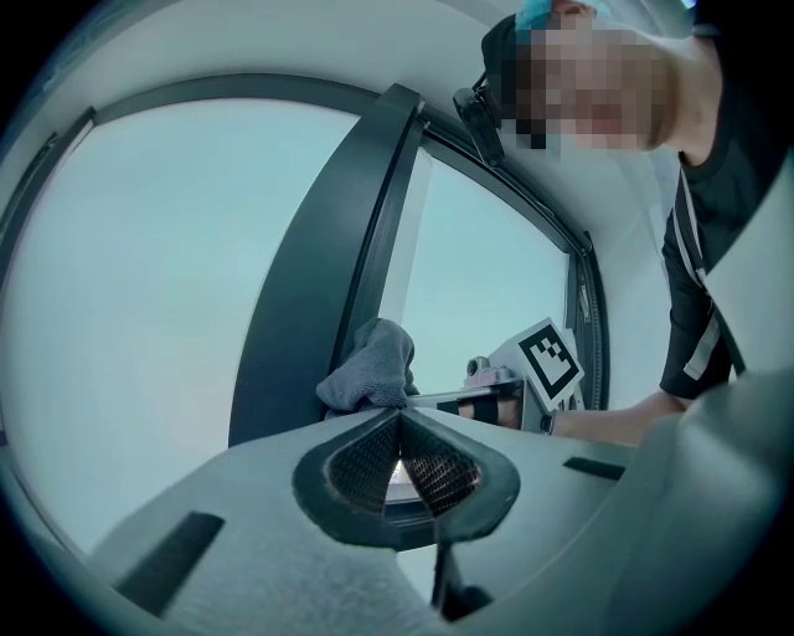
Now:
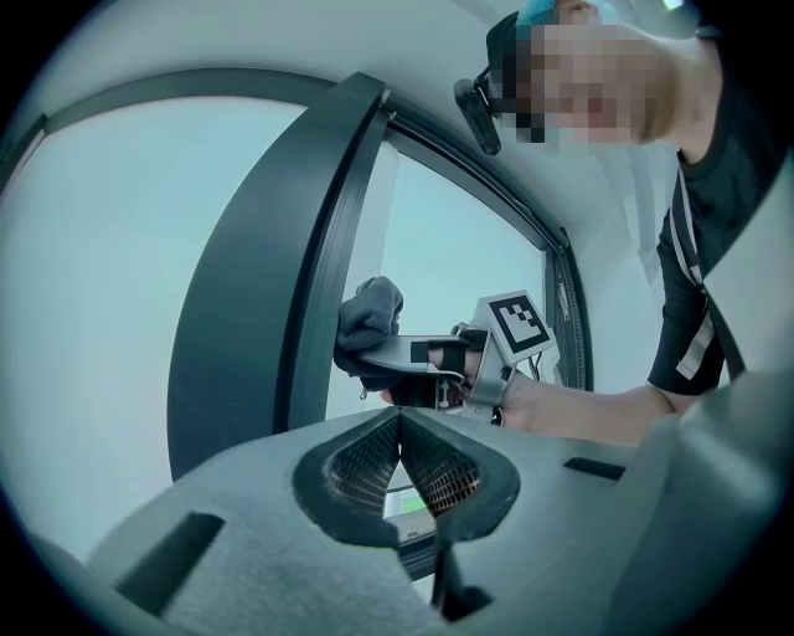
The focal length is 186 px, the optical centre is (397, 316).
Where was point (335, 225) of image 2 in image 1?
[384, 219]
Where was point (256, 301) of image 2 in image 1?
[327, 268]
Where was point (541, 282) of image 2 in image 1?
[564, 284]
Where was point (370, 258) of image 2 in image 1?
[405, 251]
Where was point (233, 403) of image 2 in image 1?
[301, 341]
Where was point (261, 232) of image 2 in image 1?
[331, 220]
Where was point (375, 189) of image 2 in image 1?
[411, 191]
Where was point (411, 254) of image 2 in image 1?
[441, 249]
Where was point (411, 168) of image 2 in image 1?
[443, 173]
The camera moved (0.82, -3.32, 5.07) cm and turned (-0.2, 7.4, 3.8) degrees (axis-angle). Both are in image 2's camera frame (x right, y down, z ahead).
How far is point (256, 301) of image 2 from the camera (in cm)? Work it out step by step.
In image 1: (327, 268)
Lens distortion: too large to triangulate
Depth by eye ≈ 12.1 cm
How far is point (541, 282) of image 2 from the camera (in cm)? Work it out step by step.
In image 1: (564, 284)
Lens distortion: too large to triangulate
Depth by eye ≈ 65.4 cm
